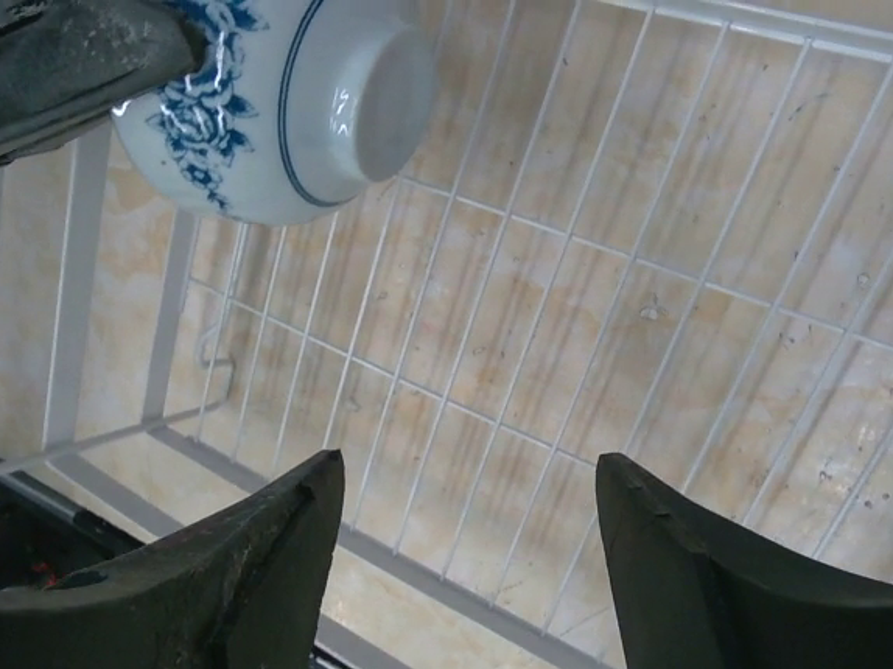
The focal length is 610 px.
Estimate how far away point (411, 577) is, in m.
0.34
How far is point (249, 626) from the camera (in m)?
0.09
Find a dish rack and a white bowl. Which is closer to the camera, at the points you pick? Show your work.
Dish rack: pixel (722, 291), depth ≈ 26.2 cm
White bowl: pixel (304, 109), depth ≈ 16.5 cm
Compare the depths: 16.5 < 26.2
Closer to the camera: white bowl
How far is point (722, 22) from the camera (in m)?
0.24
